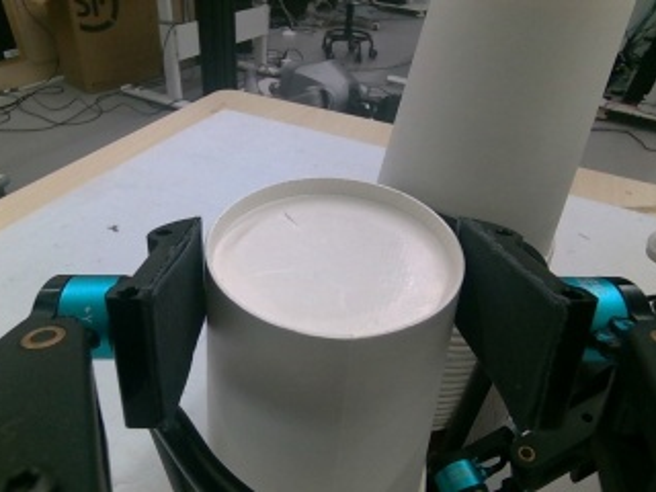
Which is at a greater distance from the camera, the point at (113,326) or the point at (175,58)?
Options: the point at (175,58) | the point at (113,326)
the point at (175,58)
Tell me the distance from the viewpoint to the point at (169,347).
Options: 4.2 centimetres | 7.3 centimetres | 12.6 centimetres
7.3 centimetres
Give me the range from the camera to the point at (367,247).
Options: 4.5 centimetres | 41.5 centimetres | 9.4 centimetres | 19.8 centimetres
9.4 centimetres
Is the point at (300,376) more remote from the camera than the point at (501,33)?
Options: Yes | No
No
